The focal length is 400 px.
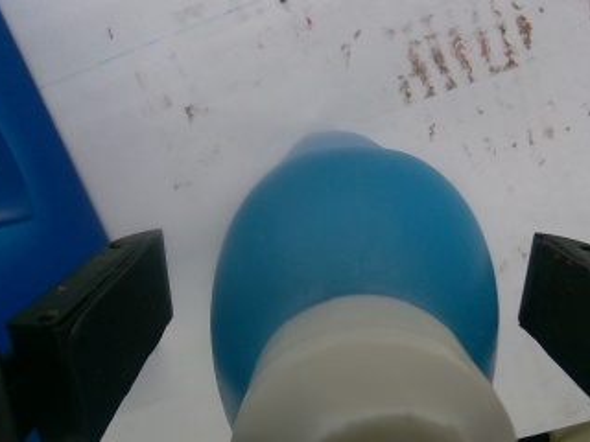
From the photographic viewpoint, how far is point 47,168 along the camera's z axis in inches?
7.57

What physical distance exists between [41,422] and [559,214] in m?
0.22

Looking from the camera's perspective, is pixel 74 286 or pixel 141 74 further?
pixel 141 74

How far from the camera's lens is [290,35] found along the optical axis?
0.19 m

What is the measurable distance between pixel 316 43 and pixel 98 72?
0.11 meters

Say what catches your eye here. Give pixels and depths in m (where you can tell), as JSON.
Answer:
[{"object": "white cap", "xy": [375, 378]}, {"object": "blue bottle", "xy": [356, 240], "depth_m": 0.092}]

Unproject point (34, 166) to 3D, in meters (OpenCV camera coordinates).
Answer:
(-0.120, -0.025, 0.186)

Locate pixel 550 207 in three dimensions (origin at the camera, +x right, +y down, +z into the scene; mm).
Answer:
(130, -7, 199)

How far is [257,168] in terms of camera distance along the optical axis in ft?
0.67

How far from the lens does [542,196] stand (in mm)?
198

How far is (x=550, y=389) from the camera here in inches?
8.67

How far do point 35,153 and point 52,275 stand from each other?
0.190ft

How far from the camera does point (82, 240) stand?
0.20 m

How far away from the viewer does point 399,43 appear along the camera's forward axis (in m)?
0.19

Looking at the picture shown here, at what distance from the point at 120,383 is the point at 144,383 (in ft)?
0.58

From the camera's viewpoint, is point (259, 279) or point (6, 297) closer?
point (259, 279)

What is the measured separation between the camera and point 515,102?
19.0 centimetres

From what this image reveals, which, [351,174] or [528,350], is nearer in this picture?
[351,174]
